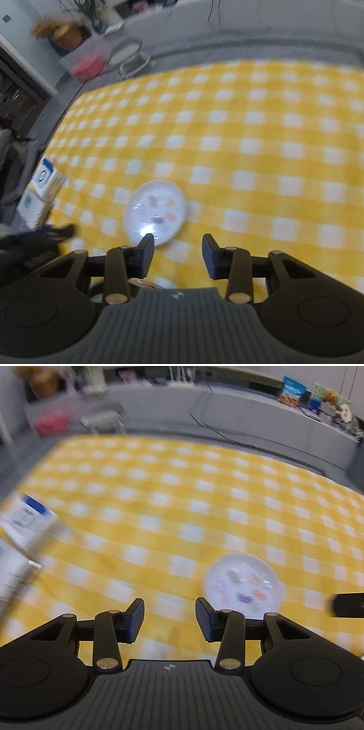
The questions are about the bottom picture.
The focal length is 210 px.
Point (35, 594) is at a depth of 0.24 m.
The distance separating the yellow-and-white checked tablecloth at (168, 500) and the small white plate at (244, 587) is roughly 0.19 m.
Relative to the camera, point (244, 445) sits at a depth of 1.30 m.
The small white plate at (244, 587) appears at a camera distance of 0.26 m.
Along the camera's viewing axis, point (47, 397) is 1.35 m out.
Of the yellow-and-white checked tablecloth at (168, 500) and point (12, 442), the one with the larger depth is point (12, 442).
